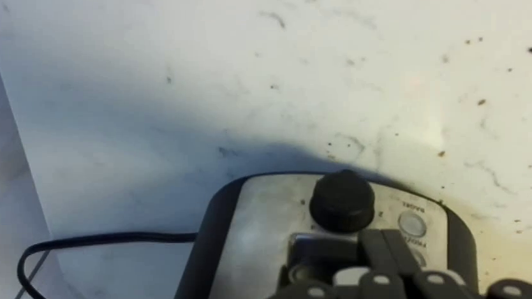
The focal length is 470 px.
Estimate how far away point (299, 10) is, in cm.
18.5
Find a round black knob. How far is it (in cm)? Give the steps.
Location: (340, 204)
Opposite edges: (310, 201), (374, 201)
Size in the image = 374 - 310 = 64 px
True size: about 2.8 cm
Distance = focal length * true size / size in the image = 470 * 2.8 / 64 = 20.6 cm
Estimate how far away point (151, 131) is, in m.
0.247
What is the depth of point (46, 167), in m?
0.284
